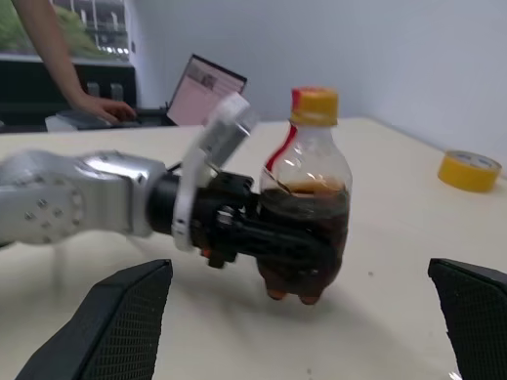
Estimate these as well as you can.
check: width of the yellow cap at pixel (316, 105) < 5 cm? Yes or no? yes
Find the distance between the yellow cap at pixel (316, 105) and the camera. 23.8 cm
Could you estimate how far the bottle at pixel (307, 175) is from the camera? 25.1 cm
Distance between the yellow cap at pixel (316, 105) and the bottle at pixel (307, 175) please 4.4 cm
